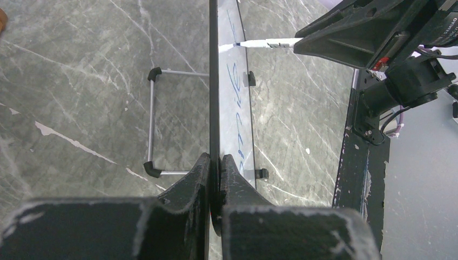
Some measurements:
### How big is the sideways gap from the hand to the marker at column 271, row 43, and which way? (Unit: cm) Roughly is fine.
5 cm to the right

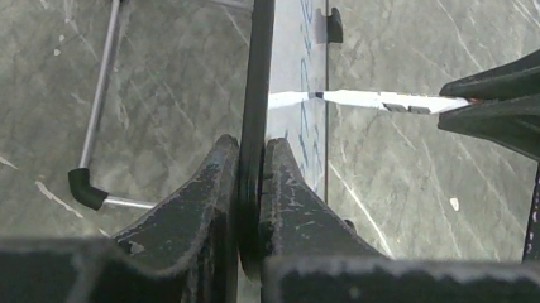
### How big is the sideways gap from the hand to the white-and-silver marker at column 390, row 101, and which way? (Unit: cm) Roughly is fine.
6 cm to the right

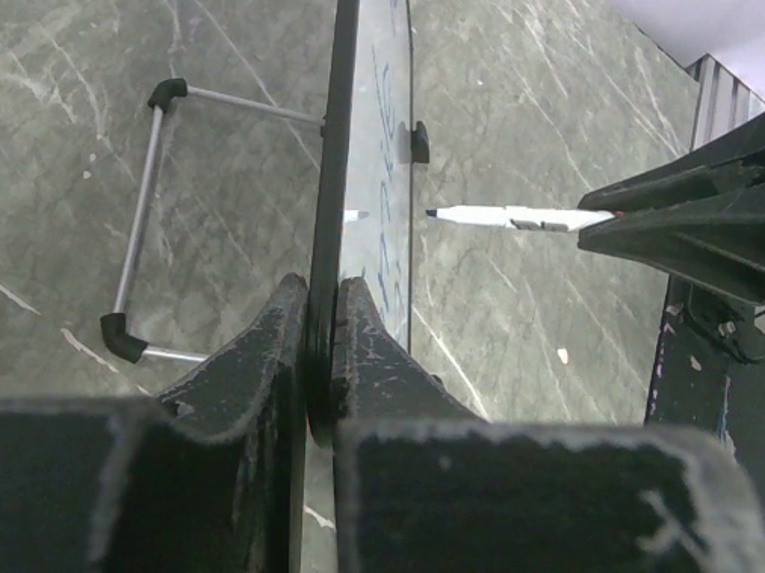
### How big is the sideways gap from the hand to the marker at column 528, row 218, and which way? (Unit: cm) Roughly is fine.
8 cm to the right

